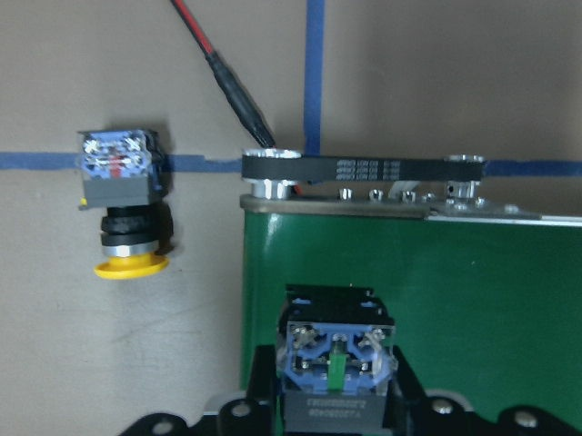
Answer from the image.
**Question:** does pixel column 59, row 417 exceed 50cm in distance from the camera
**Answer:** No

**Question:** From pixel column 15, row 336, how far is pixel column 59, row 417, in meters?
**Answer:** Somewhere around 0.060m.

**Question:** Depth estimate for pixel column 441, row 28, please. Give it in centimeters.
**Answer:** I'd estimate 24.1cm.

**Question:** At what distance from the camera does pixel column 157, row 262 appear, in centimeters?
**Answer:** 22.8cm or so.

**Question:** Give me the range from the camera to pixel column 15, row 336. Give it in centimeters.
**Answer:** The camera is 25.8cm from pixel column 15, row 336.

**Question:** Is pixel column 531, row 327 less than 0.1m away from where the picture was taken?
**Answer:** No

